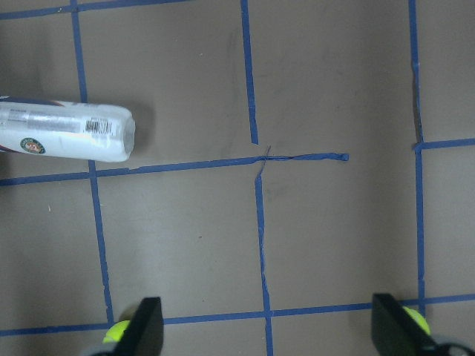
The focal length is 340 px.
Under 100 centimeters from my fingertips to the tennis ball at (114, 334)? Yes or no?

yes

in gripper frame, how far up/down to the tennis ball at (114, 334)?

19.8 centimeters down

